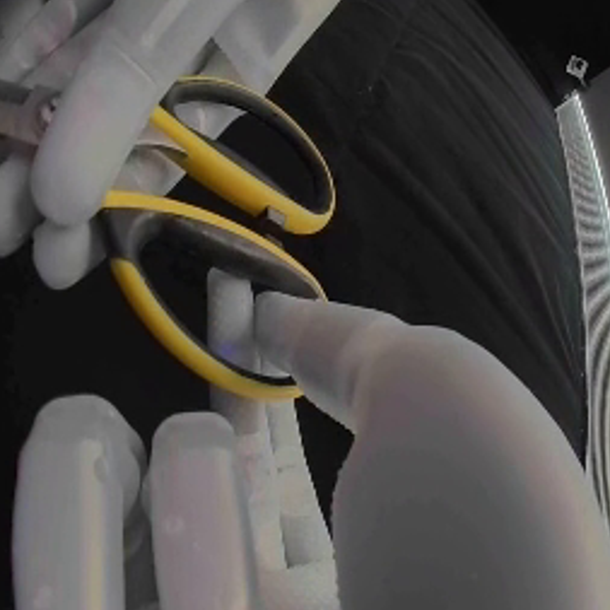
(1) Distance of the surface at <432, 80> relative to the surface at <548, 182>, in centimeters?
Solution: ~85.6 cm
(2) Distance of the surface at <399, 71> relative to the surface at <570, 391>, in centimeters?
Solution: ~114.5 cm
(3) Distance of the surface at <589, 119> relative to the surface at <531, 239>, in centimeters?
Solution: ~138.5 cm
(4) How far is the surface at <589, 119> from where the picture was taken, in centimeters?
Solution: Somewhere near 159.8 cm.
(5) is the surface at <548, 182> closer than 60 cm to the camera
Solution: No.
